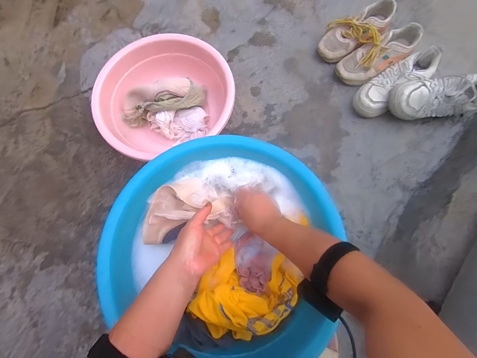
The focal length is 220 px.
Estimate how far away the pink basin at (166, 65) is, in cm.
61.1
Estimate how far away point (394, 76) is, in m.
0.571
